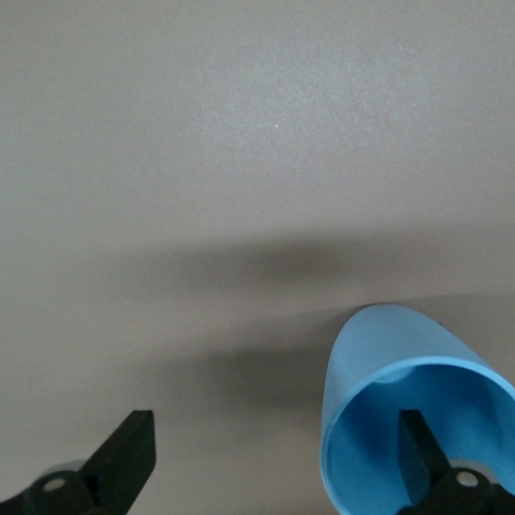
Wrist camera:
Q1. What translation, sideways and vertical only, points the jaws at the blue cup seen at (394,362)?
A1. right: 4 cm, up: 3 cm

